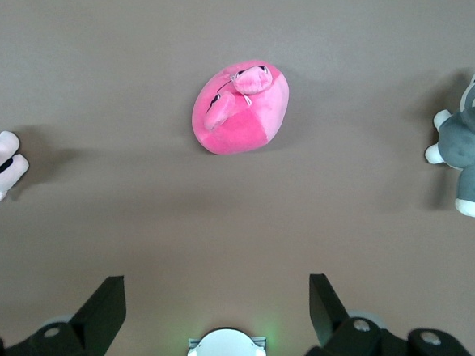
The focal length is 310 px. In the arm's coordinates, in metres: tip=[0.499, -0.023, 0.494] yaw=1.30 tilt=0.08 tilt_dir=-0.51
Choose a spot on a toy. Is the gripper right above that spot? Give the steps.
Toy: at (240, 107)
Spot straight below the gripper: (234, 153)
Gap right in the image ≈ 0.013 m
Gap up in the image ≈ 0.085 m
Image right, in the arm's axes = (cos(yaw), sin(yaw)) = (cos(1.30), sin(1.30)) = (0.267, 0.964)
Image up, in the arm's axes = (-sin(yaw), cos(yaw)) = (-0.964, 0.267)
Move = gap right × image right + gap up × image up = 0.013 × (0.267, 0.964) + 0.085 × (-0.964, 0.267) = (-0.078, 0.035) m
New position = tip + move = (0.499, -0.023) + (-0.078, 0.035) = (0.421, 0.012) m
Distance to move = √((-0.078)² + 0.035²) = 0.085 m
Lined up (within 0.02 m)? 0.085 ≥ 0.02, so no
